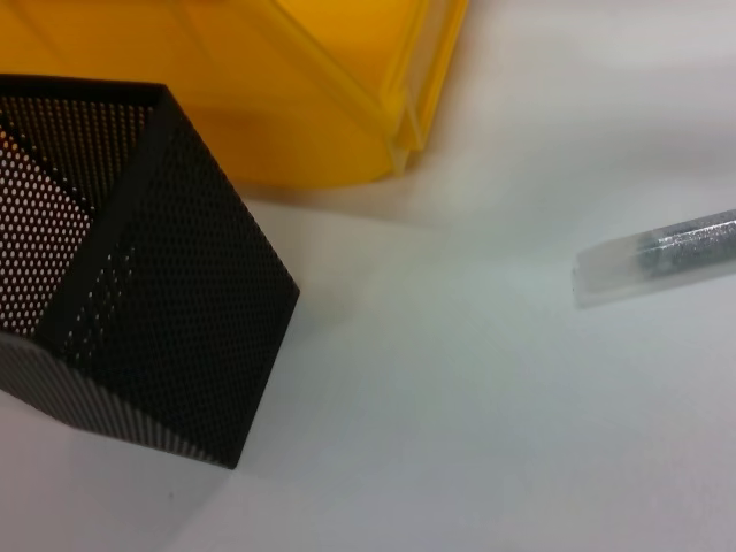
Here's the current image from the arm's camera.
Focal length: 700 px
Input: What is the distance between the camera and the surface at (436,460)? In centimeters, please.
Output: 22.8 cm
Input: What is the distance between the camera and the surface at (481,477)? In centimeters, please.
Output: 22.2 cm
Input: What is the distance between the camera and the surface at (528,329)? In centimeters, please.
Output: 24.3 cm
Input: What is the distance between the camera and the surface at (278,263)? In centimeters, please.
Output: 24.7 cm
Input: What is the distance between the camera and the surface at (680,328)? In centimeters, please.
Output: 23.1 cm
